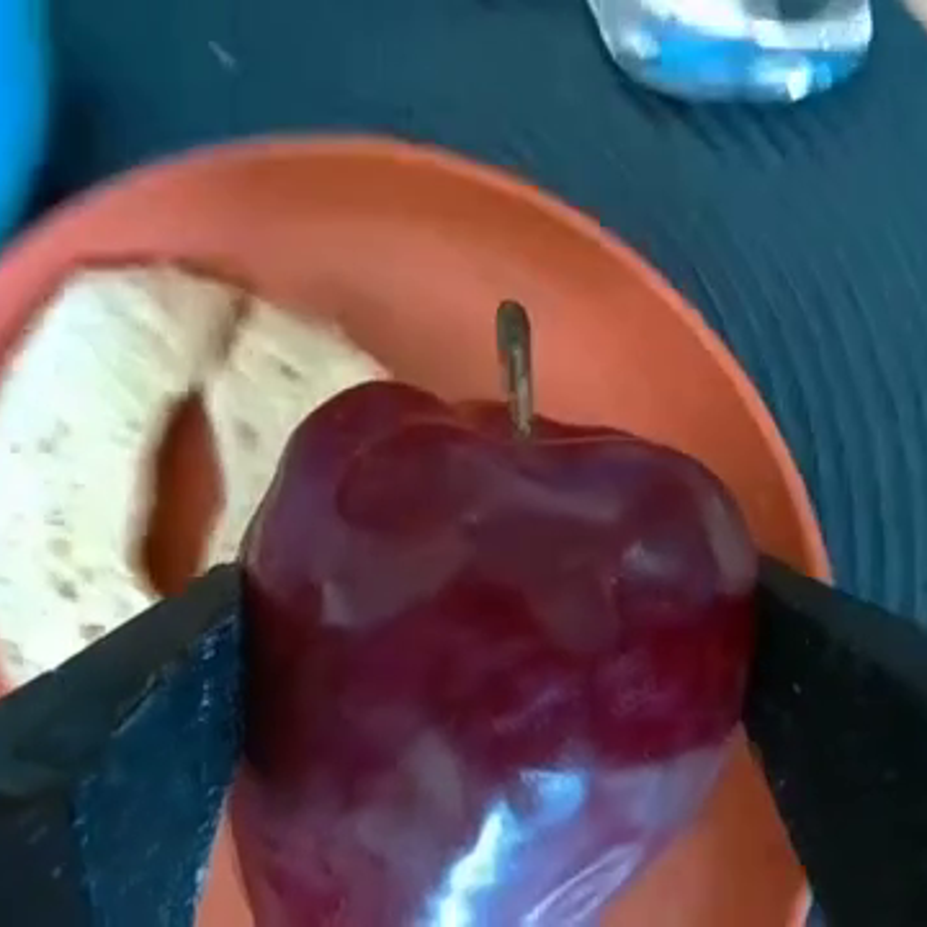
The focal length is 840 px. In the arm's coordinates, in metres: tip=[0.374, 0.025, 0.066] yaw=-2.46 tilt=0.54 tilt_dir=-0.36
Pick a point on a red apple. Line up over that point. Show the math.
Red apple: pixel (472, 619)
Where the gripper would land: (470, 598)
Error right in the image ≈ 0.006 m
Error up in the image ≈ 0.000 m
Image right, in the arm's axes = (cos(yaw), sin(yaw)) = (cos(-2.46), sin(-2.46)) = (-0.777, -0.630)
Image up, in the arm's axes = (-sin(yaw), cos(yaw)) = (0.630, -0.777)
Move = error right · image right + error up · image up = 0.006 · (-0.777, -0.630) + 0.000 · (0.630, -0.777) = (-0.005, -0.004) m
Target = tip + move = (0.374, 0.025) + (-0.005, -0.004) = (0.369, 0.021) m
Distance to move = √((-0.005)² + (-0.004)²) = 0.006 m
Already lined up (within 0.02 m)? 0.006 < 0.02, so yes
